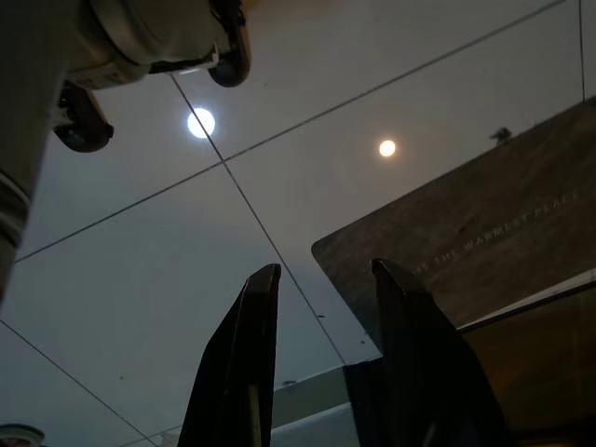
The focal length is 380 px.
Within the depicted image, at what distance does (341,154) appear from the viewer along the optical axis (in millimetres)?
636

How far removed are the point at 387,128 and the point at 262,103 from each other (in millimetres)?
208

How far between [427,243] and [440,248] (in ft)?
0.098

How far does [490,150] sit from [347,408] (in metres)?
0.606

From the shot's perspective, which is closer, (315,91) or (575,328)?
(315,91)

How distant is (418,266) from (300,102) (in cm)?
40.0

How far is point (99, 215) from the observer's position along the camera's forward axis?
66.8 centimetres

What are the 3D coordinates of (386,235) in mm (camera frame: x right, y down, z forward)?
(167, 39, 714)

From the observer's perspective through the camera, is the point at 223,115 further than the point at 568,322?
No

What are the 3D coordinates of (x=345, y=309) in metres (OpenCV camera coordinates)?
(0.101, 0.202, 0.801)

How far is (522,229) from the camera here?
720mm

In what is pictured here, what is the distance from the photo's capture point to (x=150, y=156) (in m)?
0.625

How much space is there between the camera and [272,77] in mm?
572

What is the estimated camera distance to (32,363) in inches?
31.68

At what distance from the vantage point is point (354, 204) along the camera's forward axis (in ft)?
2.238

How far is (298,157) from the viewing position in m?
0.635

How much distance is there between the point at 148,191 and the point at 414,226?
485mm

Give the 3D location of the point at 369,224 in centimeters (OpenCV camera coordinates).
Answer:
(13.3, 1.9, 70.2)

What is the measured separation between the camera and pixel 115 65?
0.231 m

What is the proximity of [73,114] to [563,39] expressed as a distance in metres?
0.733

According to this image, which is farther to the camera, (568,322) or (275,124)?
(568,322)
